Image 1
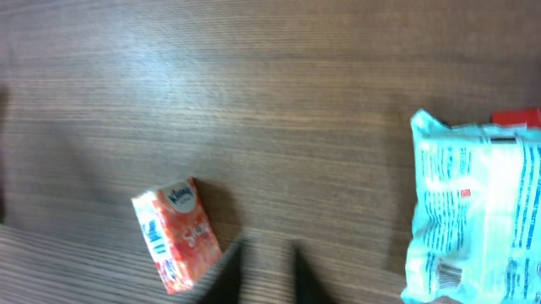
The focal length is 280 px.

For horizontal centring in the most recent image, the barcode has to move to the left.
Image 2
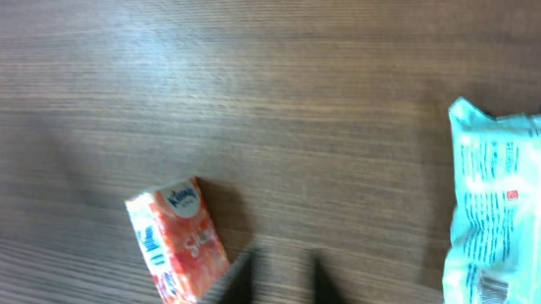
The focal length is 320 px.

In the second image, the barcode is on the right.
